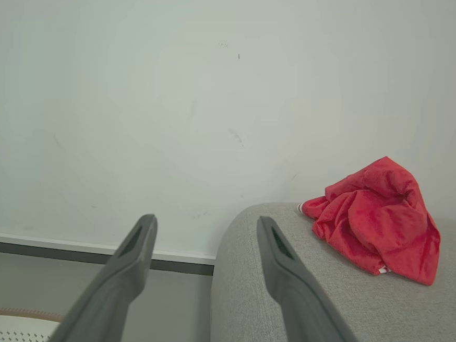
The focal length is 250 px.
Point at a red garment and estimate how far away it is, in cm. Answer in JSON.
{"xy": [374, 222], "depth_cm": 31.8}
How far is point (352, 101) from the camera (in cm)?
54.9
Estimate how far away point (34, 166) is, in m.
0.64
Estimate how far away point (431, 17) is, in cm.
46.9
